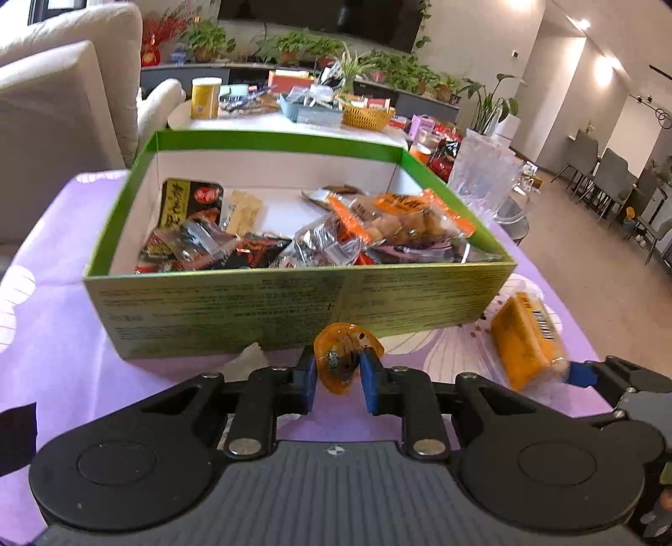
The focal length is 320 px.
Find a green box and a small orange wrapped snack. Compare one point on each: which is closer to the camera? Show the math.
Green box: at (294, 306), depth: about 16.7 cm
Small orange wrapped snack: at (342, 348), depth: about 14.7 cm
Depths: 14.7 < 16.7
Closer: small orange wrapped snack
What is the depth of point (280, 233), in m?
0.27
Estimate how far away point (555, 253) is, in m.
1.78
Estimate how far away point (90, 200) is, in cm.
24.8
